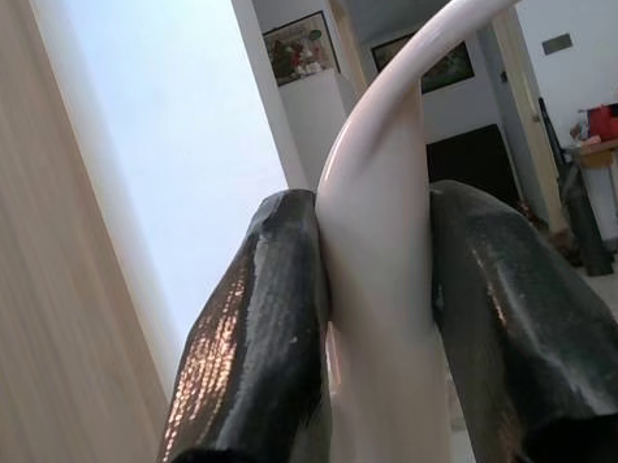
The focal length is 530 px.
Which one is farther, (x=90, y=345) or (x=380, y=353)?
(x=90, y=345)

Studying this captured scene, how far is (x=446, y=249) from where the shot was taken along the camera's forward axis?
3.09 inches

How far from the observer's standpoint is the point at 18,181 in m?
1.034

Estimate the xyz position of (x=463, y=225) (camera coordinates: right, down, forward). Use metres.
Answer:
(0.022, -0.001, 0.073)

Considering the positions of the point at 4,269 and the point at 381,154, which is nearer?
the point at 381,154

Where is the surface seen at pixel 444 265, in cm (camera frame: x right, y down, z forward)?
(2.1, 0.5, 8.1)

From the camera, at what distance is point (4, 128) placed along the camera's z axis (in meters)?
1.035

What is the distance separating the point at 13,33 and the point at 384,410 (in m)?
1.299

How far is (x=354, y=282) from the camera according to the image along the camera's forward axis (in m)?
0.083

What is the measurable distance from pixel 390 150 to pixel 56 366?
106.6 centimetres

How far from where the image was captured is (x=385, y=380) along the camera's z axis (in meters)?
0.093

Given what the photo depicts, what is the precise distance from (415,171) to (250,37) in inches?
45.56

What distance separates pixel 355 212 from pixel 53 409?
3.457ft

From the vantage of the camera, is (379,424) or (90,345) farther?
(90,345)

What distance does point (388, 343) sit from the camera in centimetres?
8.9

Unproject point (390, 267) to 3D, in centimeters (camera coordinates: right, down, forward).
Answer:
(1.3, 0.6, 8.3)

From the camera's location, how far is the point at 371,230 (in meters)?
0.079

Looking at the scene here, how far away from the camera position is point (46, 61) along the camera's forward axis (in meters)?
1.198

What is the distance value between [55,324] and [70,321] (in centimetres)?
3.6

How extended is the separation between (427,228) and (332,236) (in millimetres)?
16

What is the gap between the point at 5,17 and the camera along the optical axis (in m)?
1.116
